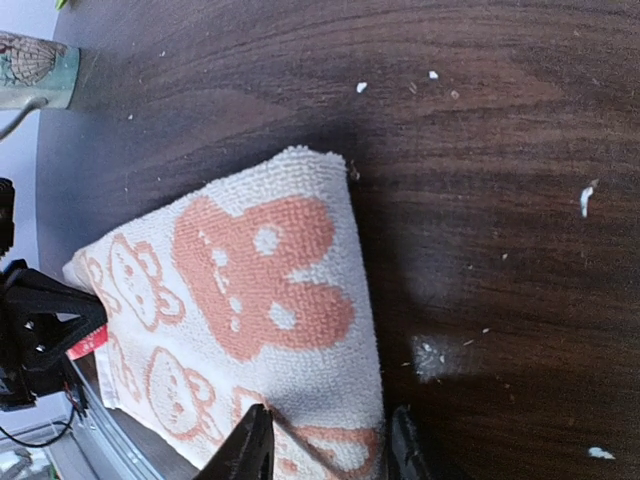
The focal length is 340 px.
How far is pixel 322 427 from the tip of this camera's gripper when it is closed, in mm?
4

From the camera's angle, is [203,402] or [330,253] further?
[203,402]

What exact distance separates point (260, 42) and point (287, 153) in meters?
0.059

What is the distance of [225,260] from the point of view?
10.5 cm

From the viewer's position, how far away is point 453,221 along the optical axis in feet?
0.263

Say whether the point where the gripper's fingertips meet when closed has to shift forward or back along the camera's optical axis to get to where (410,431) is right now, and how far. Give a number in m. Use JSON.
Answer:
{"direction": "back", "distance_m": 0.020}

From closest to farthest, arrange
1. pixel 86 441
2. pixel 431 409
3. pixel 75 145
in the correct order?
pixel 431 409
pixel 75 145
pixel 86 441

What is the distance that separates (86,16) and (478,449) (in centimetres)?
48.8

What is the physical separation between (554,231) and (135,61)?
235 mm

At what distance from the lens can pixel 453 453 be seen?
0.272 ft

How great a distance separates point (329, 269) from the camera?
0.086 metres

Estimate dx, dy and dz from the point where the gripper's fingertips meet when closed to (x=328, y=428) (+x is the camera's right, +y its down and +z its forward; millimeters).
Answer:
(-1, 1, -4)

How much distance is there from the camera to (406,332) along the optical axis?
9.0 cm

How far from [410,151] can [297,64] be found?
0.050m

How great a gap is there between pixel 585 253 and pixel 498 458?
0.205 feet

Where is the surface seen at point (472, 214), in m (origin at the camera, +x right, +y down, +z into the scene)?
(0.036, -0.006, 0.077)

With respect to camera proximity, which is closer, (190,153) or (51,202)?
(190,153)

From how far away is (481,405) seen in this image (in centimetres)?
7.8

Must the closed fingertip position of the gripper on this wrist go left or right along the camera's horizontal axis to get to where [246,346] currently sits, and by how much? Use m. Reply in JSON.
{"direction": "left", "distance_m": 0.028}

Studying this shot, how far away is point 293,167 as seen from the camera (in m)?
0.085

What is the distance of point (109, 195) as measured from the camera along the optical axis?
0.669 ft

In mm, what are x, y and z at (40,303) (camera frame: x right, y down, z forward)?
(-198, 46, 175)

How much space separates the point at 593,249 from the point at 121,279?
20.6 centimetres

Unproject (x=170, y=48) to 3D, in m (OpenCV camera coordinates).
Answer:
(-0.082, -0.101, 0.149)

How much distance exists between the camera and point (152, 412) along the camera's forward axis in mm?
172

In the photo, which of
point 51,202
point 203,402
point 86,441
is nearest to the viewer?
point 203,402
